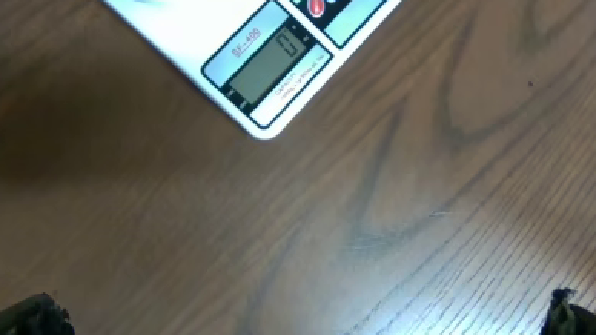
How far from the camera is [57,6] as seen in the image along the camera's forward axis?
0.325 meters

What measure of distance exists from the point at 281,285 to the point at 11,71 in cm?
21.9

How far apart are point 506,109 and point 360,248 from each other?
142 mm

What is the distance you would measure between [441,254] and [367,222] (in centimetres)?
5.4

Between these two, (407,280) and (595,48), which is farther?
(595,48)

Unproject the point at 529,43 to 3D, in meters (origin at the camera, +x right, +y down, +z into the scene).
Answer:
(0.167, -0.089, 0.352)

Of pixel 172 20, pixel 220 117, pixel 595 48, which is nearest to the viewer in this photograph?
pixel 172 20

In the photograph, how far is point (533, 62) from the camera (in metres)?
0.351

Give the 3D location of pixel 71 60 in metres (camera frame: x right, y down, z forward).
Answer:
(-0.146, -0.069, 0.322)

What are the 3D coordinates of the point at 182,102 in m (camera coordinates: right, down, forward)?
(-0.075, -0.043, 0.326)

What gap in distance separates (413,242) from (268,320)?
0.352 ft

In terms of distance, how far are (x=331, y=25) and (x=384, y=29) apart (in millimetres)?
44

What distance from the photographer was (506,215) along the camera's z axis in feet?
1.109

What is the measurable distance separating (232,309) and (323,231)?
2.95 inches

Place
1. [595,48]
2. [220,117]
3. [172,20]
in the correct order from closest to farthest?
1. [172,20]
2. [220,117]
3. [595,48]

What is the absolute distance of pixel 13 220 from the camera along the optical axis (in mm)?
309

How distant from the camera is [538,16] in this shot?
1.164 feet

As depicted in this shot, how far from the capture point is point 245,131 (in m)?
0.327

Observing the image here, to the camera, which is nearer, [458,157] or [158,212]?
[158,212]

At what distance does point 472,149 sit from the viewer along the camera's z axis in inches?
13.40

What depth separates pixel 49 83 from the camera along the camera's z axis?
0.319 meters

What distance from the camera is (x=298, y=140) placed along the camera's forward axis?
330 mm

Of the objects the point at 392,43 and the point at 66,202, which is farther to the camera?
the point at 392,43
